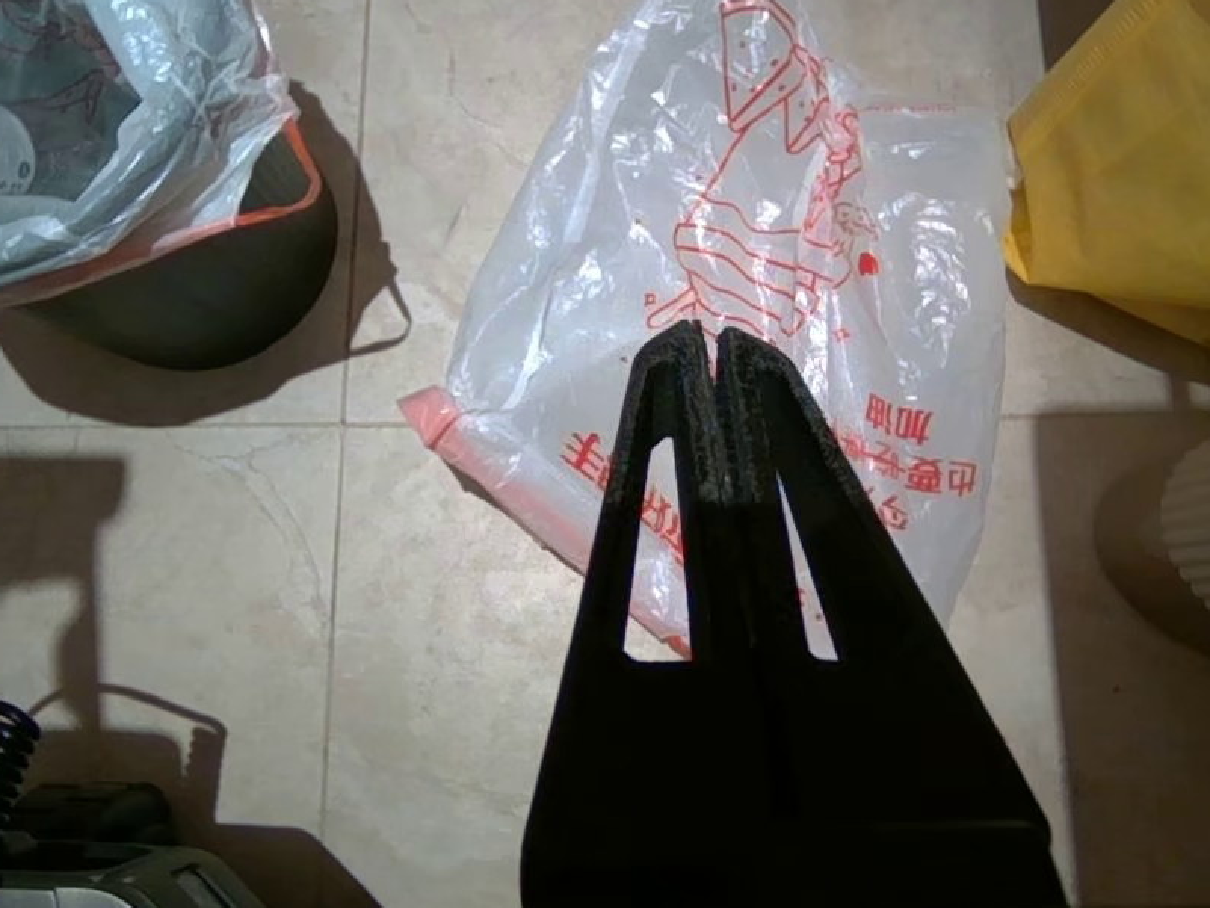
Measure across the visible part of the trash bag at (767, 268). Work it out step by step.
Real size ≈ 32.5 cm
Edge pixels: (541, 146), (997, 392)
Apparent size = √((997 - 541)² + (392 - 146)²) = 518 px
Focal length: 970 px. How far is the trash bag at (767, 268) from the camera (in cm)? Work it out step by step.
Depth = focal length × real size / apparent size = 970 × 32.5 / 518 = 60.9 cm
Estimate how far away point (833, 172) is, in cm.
59.8
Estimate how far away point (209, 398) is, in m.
0.69
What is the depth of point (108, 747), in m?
0.63
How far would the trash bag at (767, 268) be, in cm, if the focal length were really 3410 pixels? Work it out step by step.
Depth = focal length × real size / apparent size = 3410 × 32.5 / 518 = 213.9 cm
